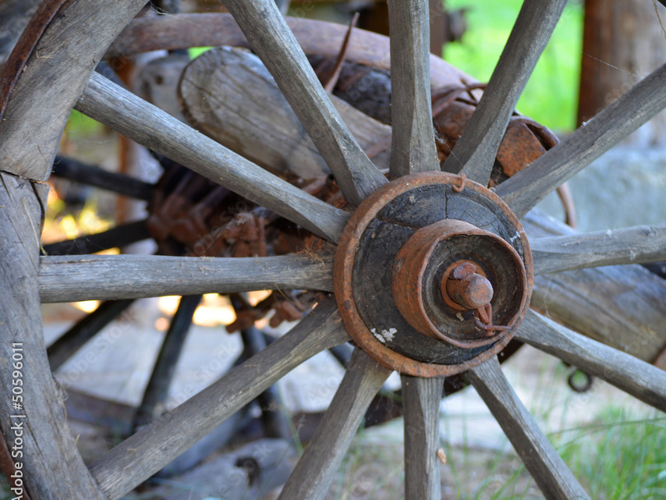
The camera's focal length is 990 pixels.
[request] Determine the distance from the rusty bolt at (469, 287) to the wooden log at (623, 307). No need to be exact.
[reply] 419 millimeters
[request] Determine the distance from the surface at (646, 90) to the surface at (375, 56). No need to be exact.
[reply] 384 millimeters
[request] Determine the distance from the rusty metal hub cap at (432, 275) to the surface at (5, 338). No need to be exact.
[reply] 409 millimeters
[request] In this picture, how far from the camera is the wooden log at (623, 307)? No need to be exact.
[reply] 1323 millimeters
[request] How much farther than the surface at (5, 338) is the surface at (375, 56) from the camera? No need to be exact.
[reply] 438 millimeters
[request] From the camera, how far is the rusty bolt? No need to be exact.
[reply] 978 millimeters
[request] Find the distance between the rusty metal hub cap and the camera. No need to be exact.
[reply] 1007 millimeters
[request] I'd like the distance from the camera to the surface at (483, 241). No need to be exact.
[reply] 1014 millimeters
